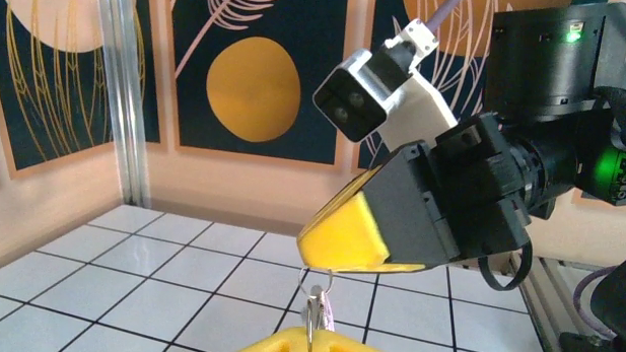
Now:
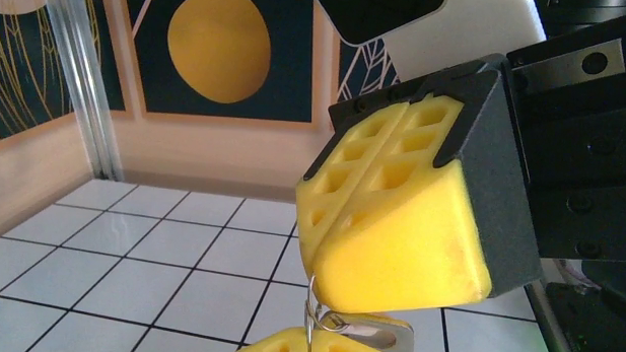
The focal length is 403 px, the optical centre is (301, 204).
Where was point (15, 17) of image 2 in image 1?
[76, 55]
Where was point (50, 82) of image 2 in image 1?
[96, 113]
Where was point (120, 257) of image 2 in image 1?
[145, 277]
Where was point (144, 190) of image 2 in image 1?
[170, 218]
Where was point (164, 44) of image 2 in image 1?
[203, 86]
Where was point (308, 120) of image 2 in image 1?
[331, 162]
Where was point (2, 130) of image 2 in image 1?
[50, 153]
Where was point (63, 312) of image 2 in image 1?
[89, 324]
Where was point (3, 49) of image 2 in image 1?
[62, 81]
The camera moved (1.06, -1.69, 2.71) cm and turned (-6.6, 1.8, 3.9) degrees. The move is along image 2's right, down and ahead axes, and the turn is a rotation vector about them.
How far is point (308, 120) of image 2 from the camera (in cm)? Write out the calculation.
In image 1: (331, 162)
Lens distortion: small
With the camera's turn undone = (331, 162) rotated by (6.6, -1.8, -3.9) degrees = (314, 113)
Shift in y = 113 - 120 = -7 px, too small to triangulate
Depth ≈ 67.5 cm
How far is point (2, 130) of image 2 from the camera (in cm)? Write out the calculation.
In image 1: (50, 153)
Lens distortion: small
With the camera's turn undone = (50, 153) rotated by (6.6, -1.8, -3.9) degrees = (22, 122)
Shift in x = 22 - 2 = 20 px
Pixels from centre = 22 - 301 = -279 px
Depth = (focal length · move right - pixels from centre · move ahead) / shift = (403 · 1.06 - (-279) · 2.71) / 20 = (427.18 - (-756.09)) / 20 = 1183.27 / 20 = 59.2 cm
